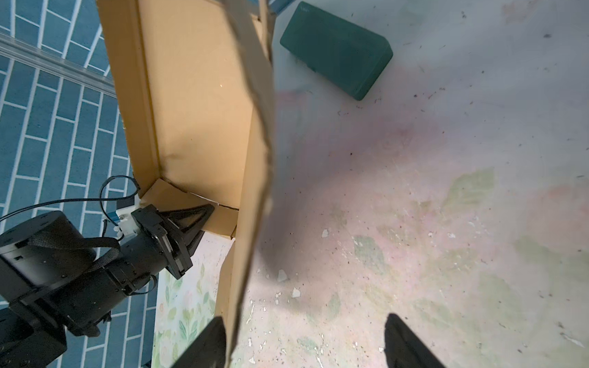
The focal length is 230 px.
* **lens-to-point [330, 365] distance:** 28 centimeters
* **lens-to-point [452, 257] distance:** 22 centimeters
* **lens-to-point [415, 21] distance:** 28 centimeters
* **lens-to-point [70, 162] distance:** 62 centimeters
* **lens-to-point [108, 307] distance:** 28 centimeters
